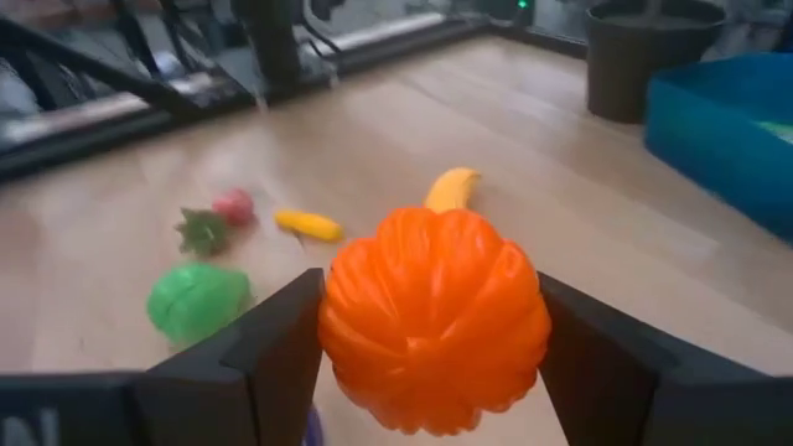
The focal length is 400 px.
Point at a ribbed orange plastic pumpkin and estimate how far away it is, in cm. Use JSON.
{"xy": [436, 321], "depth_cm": 7.5}
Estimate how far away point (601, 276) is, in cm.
27.3
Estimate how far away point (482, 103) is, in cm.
49.4
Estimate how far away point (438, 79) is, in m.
0.56
